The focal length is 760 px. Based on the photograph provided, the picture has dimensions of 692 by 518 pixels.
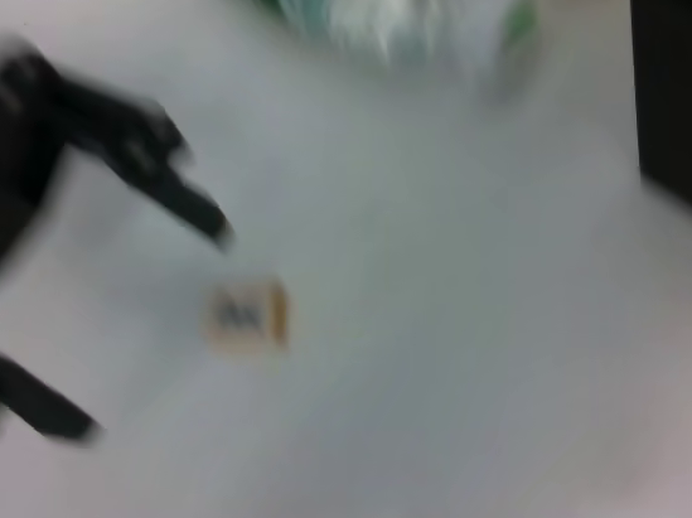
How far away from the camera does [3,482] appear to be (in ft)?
1.099

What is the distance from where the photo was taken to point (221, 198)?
339mm

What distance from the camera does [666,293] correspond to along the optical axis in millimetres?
259

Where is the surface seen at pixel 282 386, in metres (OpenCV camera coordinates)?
(-0.025, 0.050, 0.301)

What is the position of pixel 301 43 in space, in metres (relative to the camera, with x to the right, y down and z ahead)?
(-0.020, -0.098, 0.346)

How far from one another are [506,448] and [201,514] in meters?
0.120

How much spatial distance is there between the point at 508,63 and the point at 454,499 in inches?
6.60

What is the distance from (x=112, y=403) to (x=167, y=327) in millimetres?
39

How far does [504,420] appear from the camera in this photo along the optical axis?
0.872 ft

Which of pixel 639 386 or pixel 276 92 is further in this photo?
pixel 276 92

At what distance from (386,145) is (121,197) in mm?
132

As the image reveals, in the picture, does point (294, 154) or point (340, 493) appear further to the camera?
point (294, 154)

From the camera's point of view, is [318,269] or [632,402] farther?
[318,269]

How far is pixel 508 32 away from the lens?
0.912 feet

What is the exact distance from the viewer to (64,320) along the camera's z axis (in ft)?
1.153

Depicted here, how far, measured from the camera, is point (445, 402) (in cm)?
27.5

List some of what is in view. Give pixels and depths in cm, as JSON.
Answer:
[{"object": "tan eraser", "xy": [247, 315], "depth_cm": 31.5}]

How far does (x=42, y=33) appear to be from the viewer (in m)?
0.413
